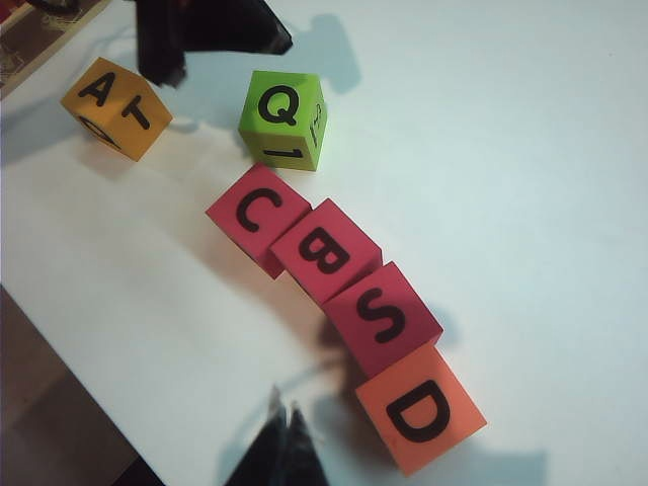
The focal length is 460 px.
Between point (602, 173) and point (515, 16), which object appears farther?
point (515, 16)

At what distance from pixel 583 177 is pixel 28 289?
427 mm

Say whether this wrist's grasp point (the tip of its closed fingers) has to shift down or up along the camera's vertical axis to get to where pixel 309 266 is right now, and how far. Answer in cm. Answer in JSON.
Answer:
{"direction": "up", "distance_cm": 2.2}

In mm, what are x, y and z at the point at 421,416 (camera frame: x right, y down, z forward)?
(49, 93, 245)

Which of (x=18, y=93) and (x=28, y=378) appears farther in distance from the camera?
(x=28, y=378)

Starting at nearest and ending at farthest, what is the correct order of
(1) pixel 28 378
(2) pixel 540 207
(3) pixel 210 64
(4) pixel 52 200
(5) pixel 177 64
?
(5) pixel 177 64 < (2) pixel 540 207 < (4) pixel 52 200 < (3) pixel 210 64 < (1) pixel 28 378

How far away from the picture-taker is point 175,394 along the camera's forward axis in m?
0.32

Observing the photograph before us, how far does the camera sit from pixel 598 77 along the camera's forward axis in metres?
0.36

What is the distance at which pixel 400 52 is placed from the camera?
15.52 inches

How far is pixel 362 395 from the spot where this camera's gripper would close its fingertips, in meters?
0.17

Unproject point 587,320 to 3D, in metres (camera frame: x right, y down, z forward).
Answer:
(0.167, 0.051, 0.299)

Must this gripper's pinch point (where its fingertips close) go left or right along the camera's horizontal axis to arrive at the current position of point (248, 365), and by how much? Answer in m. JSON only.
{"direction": "left", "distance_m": 0.047}

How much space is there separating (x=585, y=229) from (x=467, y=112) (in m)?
0.12

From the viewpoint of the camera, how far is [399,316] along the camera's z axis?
266 mm

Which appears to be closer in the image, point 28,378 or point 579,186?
point 579,186

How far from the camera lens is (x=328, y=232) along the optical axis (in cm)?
29.0

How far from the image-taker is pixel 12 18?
40.5cm

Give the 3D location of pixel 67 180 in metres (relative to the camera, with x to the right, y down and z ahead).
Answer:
(-0.222, -0.052, 0.392)

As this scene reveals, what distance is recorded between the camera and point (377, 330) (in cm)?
26.5

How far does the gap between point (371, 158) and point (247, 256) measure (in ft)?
0.40

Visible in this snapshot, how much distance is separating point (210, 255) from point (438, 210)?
0.17m

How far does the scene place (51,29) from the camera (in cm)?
43.6

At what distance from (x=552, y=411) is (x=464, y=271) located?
0.10m

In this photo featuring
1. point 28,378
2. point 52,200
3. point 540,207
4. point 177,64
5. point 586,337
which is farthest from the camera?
point 28,378

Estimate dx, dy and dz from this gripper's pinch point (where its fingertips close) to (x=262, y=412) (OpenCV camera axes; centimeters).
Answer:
(-3.5, 7.6, 20.9)

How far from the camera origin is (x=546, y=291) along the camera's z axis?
309mm

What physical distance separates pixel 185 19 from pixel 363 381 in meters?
0.24
